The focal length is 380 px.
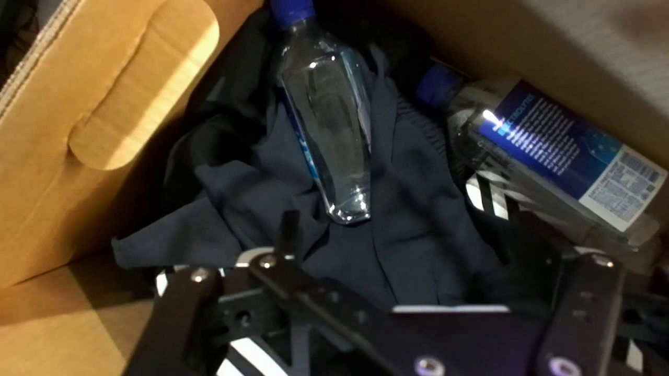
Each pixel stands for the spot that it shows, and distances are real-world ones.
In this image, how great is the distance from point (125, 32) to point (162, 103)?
0.037m

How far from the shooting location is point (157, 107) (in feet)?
0.659

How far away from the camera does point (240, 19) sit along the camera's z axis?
0.266m

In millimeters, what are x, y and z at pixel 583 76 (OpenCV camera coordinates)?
(140, -64, 218)

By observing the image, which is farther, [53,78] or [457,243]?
[457,243]

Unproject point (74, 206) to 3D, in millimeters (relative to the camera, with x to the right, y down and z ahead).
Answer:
(-162, 11, 238)

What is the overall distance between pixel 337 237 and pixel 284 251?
188mm

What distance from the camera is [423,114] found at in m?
0.305

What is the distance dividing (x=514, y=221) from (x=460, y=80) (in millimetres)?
164

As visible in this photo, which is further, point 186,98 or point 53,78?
point 186,98

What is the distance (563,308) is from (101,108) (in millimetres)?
214

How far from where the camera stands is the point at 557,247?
12.8 centimetres

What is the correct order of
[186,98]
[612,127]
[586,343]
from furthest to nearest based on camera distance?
[186,98] > [612,127] > [586,343]

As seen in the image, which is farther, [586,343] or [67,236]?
[67,236]

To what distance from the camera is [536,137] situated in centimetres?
24.7

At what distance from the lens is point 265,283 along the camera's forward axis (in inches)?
4.19

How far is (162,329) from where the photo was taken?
0.087 metres

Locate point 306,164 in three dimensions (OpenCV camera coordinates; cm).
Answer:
(-2.4, -1.9, 30.1)

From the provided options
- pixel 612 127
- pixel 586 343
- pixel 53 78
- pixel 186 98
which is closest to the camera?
pixel 586 343

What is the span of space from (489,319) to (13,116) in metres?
0.188

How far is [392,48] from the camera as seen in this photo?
0.287 meters

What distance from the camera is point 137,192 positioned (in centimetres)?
30.4

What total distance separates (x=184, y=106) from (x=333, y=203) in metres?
0.134
